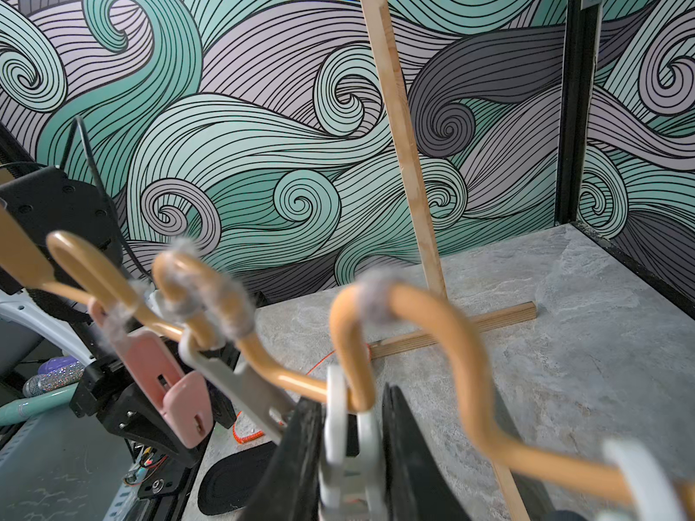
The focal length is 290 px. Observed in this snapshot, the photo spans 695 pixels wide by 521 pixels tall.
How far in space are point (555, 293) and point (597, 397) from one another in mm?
173

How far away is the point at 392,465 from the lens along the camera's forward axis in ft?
0.221

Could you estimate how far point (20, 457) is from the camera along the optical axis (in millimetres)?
591

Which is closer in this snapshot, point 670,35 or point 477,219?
point 670,35

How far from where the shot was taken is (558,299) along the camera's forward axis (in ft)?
1.554

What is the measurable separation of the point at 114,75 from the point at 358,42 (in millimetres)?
437

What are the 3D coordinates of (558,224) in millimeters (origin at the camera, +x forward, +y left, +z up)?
(640, -460, 74)

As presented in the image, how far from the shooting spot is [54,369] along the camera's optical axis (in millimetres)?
705

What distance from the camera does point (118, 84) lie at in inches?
20.67

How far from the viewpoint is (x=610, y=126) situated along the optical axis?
0.478 meters

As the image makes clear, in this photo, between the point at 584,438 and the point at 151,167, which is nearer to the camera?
the point at 584,438

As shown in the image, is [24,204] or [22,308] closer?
[24,204]

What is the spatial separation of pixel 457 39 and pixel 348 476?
605 mm

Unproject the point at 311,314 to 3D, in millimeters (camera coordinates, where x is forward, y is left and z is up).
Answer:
(651, 80, -112)

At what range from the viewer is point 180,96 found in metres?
0.534

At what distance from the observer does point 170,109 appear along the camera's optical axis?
0.544 m

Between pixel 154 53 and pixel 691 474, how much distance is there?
0.869 metres
